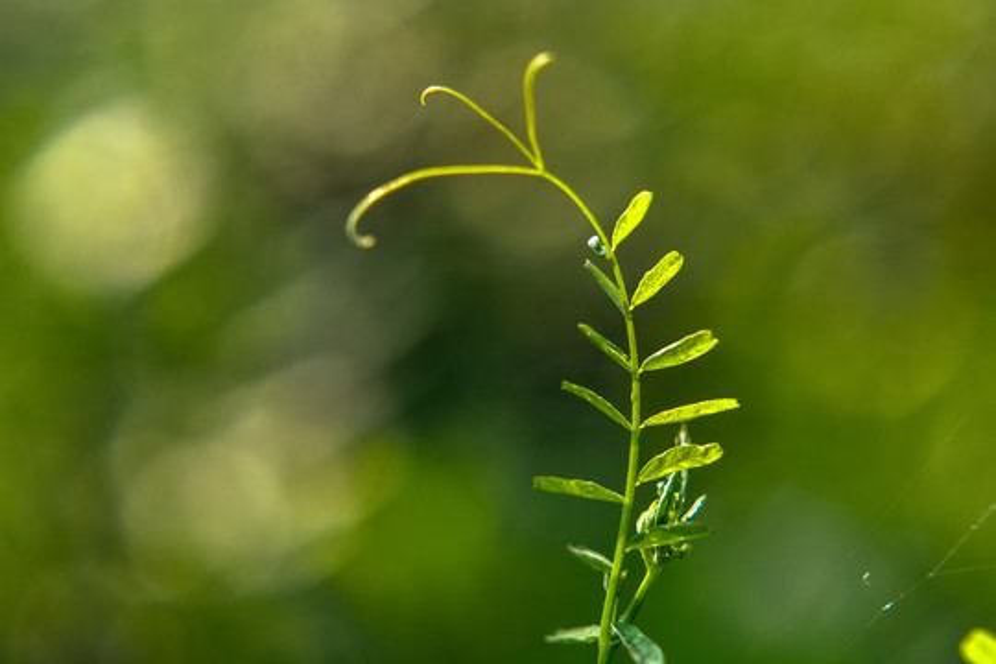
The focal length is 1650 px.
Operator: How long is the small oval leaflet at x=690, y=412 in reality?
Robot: around 1.0 cm
